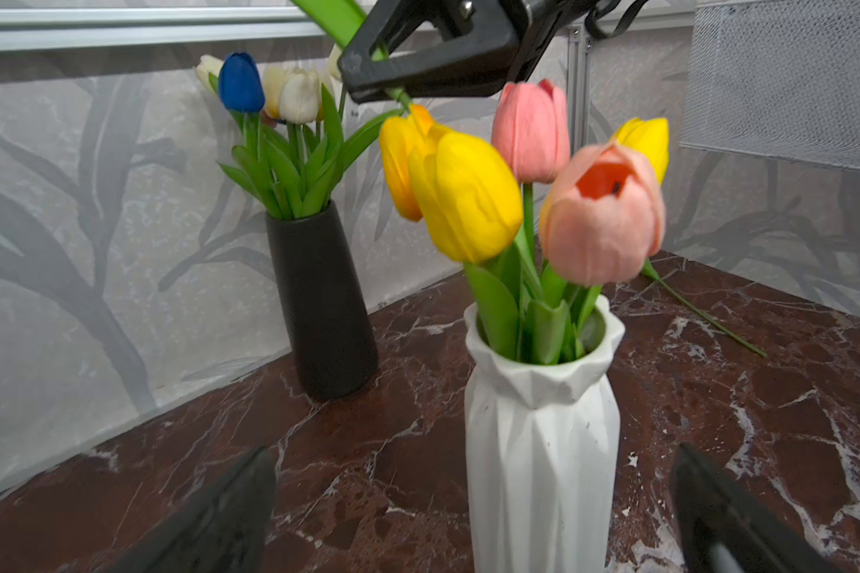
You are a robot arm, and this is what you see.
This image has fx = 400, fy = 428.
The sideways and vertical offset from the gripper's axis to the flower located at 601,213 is 1 inch right and 2 inches up.
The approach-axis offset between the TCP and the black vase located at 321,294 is 12 inches.
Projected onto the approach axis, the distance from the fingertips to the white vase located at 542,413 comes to 2 inches.
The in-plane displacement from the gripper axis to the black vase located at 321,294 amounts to 6 inches left and 6 inches down.
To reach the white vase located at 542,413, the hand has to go right.
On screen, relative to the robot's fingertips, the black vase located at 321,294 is higher.
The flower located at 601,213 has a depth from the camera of 4 inches.
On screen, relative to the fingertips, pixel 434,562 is lower.
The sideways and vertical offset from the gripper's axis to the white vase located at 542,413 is 1 inch right and 2 inches down.
